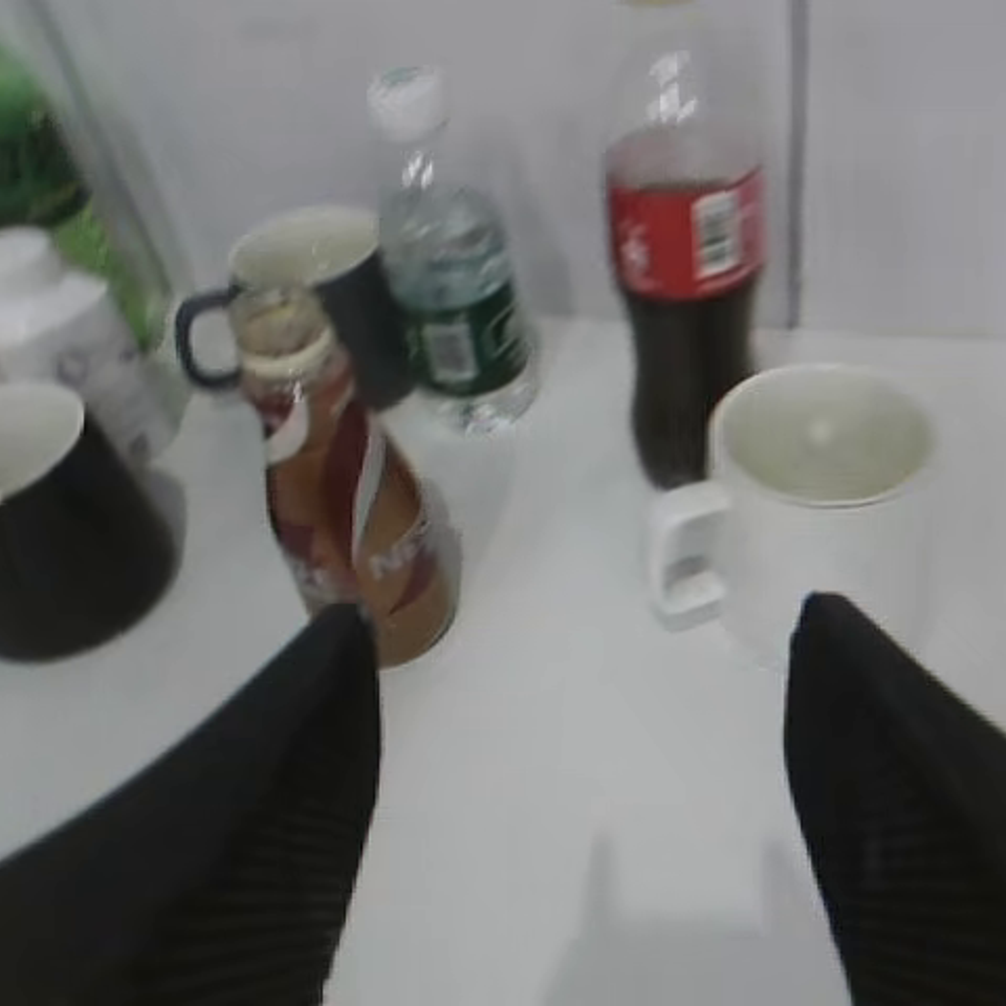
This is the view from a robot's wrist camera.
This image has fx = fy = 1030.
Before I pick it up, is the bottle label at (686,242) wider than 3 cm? Yes
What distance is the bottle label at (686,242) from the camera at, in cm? 37 cm.
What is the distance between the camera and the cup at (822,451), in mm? Around 398 mm.
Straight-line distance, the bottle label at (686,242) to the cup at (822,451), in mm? The distance is about 97 mm.
